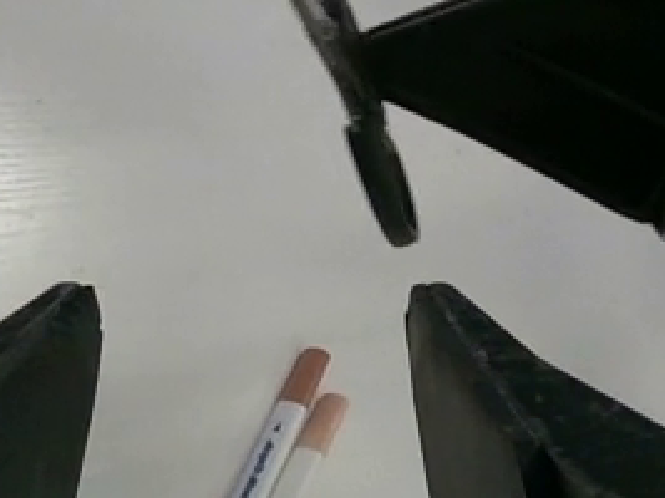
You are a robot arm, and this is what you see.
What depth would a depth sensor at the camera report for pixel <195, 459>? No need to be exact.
37 cm
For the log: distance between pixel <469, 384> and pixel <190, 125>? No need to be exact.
33 cm
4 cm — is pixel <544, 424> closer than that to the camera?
no
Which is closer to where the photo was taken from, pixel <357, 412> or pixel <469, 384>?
pixel <469, 384>
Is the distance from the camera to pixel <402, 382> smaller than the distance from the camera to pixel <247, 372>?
no
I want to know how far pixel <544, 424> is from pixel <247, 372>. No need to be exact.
32 cm
